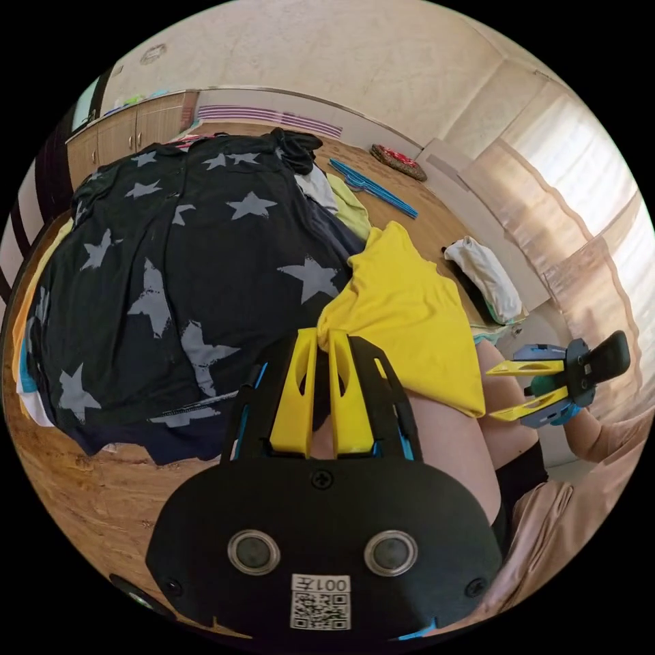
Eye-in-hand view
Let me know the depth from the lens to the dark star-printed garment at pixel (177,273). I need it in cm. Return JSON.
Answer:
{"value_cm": 15.9}
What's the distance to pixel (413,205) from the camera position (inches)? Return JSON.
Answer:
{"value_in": 35.3}
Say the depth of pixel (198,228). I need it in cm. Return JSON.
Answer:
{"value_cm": 18.9}
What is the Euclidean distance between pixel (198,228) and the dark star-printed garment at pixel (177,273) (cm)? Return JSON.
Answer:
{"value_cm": 7.6}
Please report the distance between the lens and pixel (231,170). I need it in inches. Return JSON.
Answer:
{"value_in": 10.3}
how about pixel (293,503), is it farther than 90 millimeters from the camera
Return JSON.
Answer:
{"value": false}
